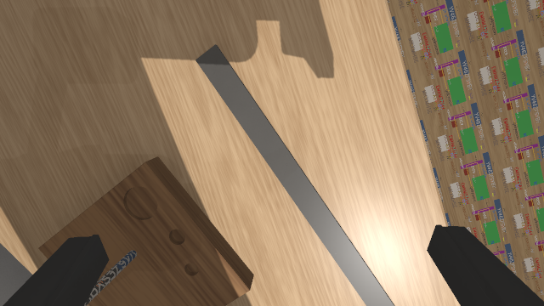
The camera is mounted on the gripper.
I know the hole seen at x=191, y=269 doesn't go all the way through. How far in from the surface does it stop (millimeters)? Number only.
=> 4
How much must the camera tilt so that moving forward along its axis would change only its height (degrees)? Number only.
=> 12
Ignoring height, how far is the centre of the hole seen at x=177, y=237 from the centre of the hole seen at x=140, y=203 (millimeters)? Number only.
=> 32
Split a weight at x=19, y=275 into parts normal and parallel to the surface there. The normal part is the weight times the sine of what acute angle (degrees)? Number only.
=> 0
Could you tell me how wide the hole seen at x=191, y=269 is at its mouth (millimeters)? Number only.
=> 9
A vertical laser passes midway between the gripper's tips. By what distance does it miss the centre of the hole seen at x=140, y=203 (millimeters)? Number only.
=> 95
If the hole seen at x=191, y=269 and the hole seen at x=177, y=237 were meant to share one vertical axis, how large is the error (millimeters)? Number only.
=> 24
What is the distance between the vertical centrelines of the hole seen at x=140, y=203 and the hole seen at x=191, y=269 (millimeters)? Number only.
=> 55
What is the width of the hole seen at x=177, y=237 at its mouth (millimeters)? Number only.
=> 11
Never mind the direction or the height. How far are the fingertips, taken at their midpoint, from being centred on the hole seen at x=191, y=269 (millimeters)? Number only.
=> 90
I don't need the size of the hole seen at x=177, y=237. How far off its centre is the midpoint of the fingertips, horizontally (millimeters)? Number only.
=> 82
